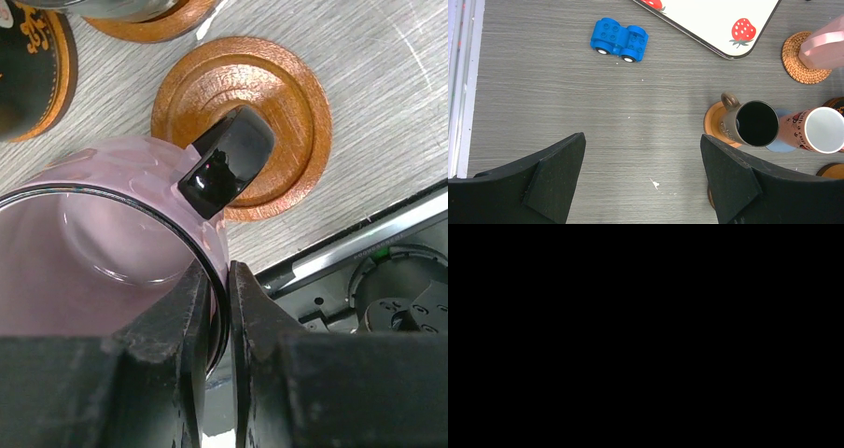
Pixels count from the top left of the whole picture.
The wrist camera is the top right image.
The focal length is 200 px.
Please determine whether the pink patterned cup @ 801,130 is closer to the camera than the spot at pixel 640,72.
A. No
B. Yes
B
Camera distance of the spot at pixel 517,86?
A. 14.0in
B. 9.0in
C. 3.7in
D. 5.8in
A
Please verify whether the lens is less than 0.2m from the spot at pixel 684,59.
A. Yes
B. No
B
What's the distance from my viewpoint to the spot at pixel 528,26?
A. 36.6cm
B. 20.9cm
A
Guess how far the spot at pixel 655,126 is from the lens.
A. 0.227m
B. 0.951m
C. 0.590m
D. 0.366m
D
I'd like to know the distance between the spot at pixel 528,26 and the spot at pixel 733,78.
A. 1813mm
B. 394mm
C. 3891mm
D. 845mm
B
